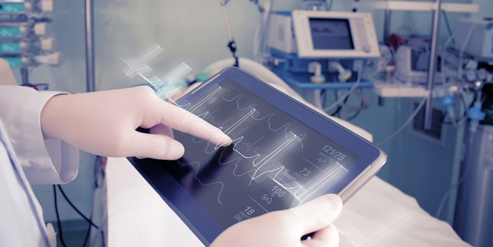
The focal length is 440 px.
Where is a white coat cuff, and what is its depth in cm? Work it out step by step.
Pixel: (42, 149)
Edge pixels: (29, 98), (56, 183)
Apparent size = sqrt((56 - 29)**2 + (183 - 98)**2) = 89 px
Real size ~ 11.5 cm
Distance = focal length * real size / apparent size = 440 * 11.5 / 89 = 56.9 cm
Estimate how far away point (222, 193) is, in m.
0.53
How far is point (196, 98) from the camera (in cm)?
65.5
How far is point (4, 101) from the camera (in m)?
0.54
